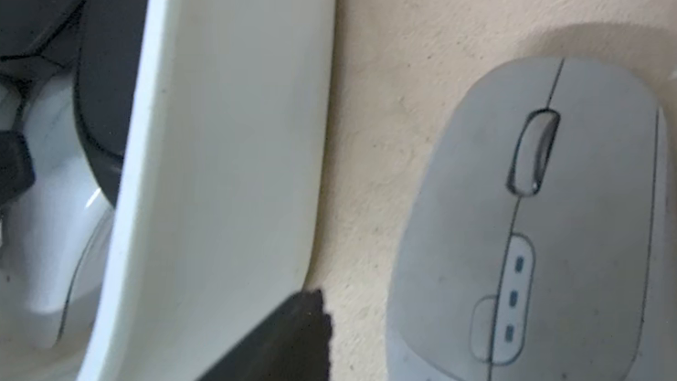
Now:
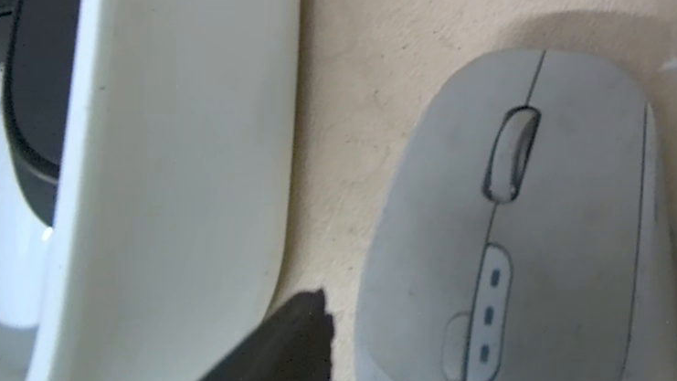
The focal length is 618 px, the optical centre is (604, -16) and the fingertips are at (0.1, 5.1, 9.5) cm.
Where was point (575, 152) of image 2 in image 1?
[592, 150]
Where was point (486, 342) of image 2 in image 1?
[511, 323]
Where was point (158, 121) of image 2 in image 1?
[209, 124]
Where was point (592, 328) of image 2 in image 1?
[608, 311]
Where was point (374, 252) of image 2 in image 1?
[405, 242]
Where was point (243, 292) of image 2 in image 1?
[273, 288]
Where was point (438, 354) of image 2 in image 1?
[467, 335]
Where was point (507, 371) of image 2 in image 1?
[530, 350]
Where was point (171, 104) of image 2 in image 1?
[220, 107]
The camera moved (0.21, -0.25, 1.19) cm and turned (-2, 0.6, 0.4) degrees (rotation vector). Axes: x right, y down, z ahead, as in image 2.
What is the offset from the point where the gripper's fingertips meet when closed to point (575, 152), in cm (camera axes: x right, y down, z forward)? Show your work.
Same point in image 1: (592, 150)
Lens distortion: small
With the camera's turn undone = (592, 150) rotated by (2, -0.6, -0.4) degrees = (587, 127)
Disparity in y = 127 − 152 = -25 px
Pixels from centre = 127 − (-16) = 143 px
Depth = (focal length × move down − pixels from centre × move ahead) ÷ disparity = (618 × (-0.25) − 143 × 1.19) ÷ (-25) = (-154.5 − 170.17) ÷ (-25) = -324.67 ÷ (-25) = 13.0 cm
Right of the camera ≈ -0.6 cm
Down from the camera ≈ 3.3 cm
Offset = (right, down, depth) − fingertips = (-0.6, 3.3, 13.0) − (0.1, 5.1, 9.5) = (-0.7, -1.8, 3.5) cm
Is that point where the fingertips would close? no
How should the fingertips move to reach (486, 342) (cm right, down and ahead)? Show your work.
Same point in image 1: (511, 323)
Lens distortion: small
With the camera's turn undone = (511, 323) rotated by (2, -0.6, -0.4) degrees = (508, 297)
Disparity in y = 297 − 342 = -45 px
Pixels from centre = 297 − (-16) = 313 px
Depth = (focal length × move down − pixels from centre × move ahead) ÷ disparity = (618 × (-0.25) − 313 × 1.19) ÷ (-45) = (-154.5 − 372.47) ÷ (-45) = -526.97 ÷ (-45) = 11.7 cm
Right of the camera ≈ -2.2 cm
Down from the camera ≈ 6.3 cm
Offset = (right, down, depth) − fingertips = (-2.2, 6.3, 11.7) − (0.1, 5.1, 9.5) = (-2.3, 1.2, 2.2) cm
Is that point where the fingertips would close? no
